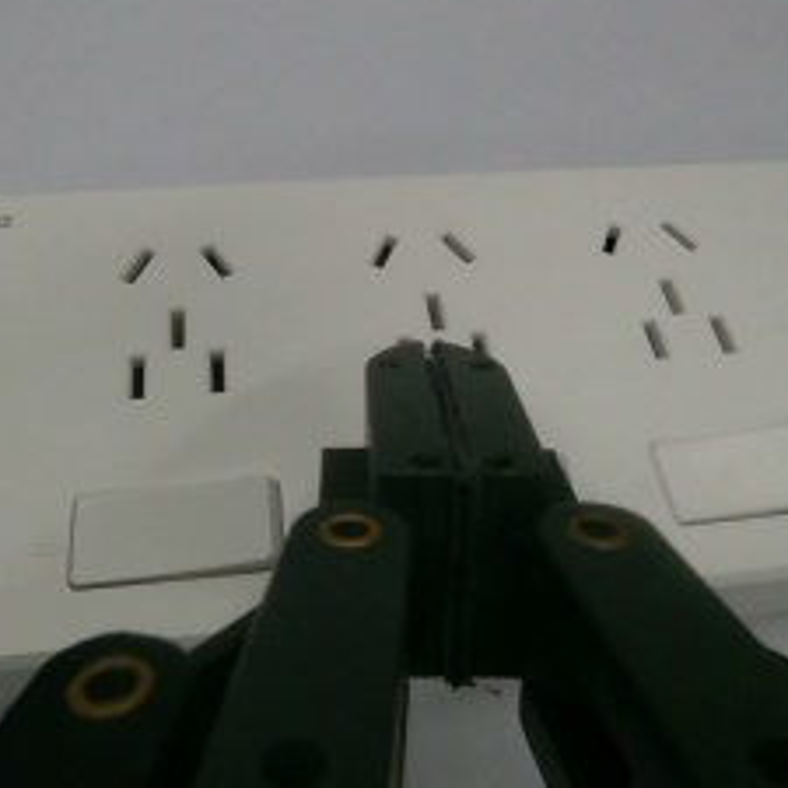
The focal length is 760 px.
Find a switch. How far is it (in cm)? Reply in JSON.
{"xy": [173, 534], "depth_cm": 10.7}
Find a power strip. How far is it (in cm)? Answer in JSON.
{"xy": [786, 341], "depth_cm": 13.4}
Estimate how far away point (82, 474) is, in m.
0.112
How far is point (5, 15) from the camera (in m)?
0.211
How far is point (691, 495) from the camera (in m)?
0.116
